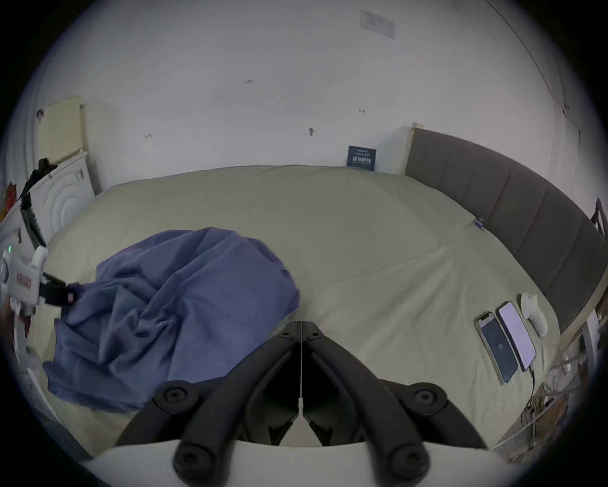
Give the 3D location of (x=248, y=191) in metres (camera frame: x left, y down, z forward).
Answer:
(0.177, -0.164, 0.538)

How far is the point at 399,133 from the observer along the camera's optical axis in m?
0.864

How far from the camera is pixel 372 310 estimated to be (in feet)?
0.749

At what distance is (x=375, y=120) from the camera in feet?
2.672

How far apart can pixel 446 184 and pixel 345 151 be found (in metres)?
0.571

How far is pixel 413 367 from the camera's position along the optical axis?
15.9 centimetres

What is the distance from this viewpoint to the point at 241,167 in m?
0.821

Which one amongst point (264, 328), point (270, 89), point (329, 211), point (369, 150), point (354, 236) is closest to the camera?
point (264, 328)

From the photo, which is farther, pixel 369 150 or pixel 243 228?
pixel 369 150

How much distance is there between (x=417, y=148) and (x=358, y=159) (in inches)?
13.85

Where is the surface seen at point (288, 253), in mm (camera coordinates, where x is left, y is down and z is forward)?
(26, 16, 316)

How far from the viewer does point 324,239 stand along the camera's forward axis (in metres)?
0.353

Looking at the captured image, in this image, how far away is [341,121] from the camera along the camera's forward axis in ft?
2.660

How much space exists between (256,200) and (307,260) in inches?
10.75

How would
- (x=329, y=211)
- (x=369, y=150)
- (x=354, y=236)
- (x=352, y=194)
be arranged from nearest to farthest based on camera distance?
(x=354, y=236), (x=329, y=211), (x=352, y=194), (x=369, y=150)

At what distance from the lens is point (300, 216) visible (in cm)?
42.3

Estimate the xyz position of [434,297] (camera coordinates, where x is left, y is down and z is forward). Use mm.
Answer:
(-217, 89, 240)

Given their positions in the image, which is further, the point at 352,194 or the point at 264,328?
the point at 352,194

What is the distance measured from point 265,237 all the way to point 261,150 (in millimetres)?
712

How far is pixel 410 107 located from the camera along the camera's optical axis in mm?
760

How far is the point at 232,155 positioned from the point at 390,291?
951mm

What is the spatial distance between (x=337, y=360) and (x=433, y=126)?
142.2cm

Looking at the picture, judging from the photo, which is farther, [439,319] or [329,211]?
[329,211]
